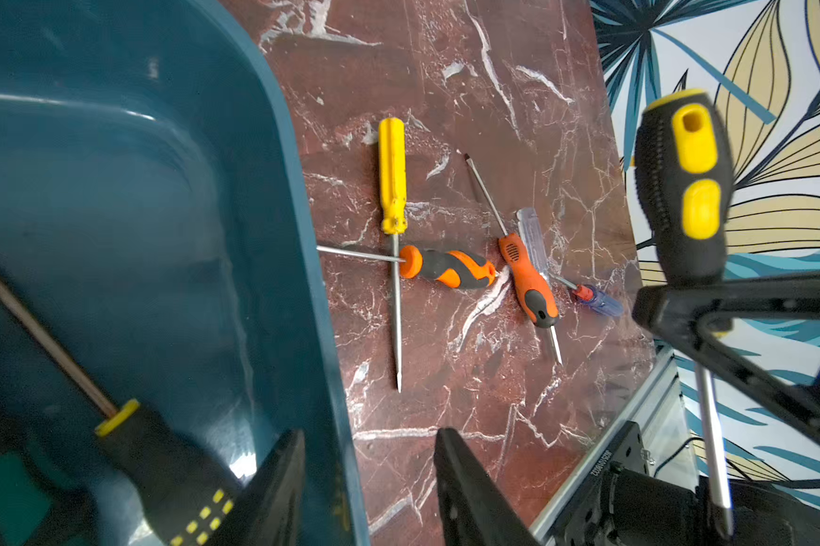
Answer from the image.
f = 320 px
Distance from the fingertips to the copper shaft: 10.7cm.
